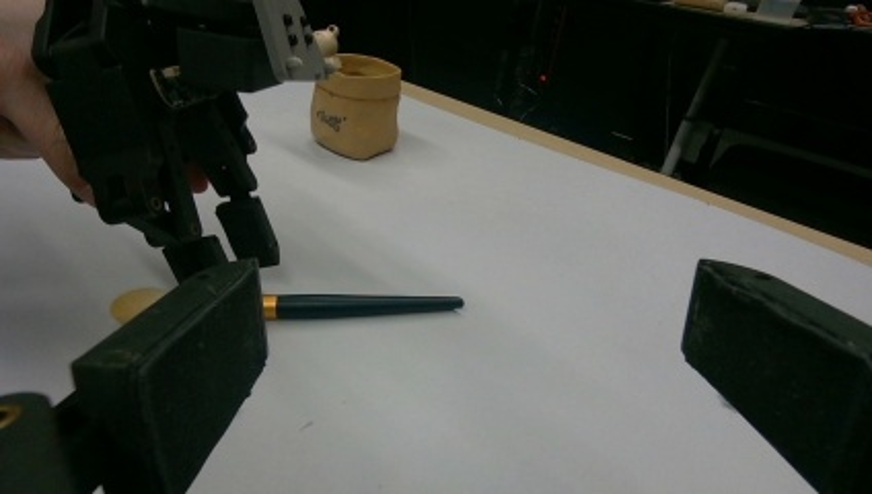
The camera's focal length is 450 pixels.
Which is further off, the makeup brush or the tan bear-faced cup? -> The tan bear-faced cup is farther.
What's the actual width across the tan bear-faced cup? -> About 0.078 metres, judging by the image.
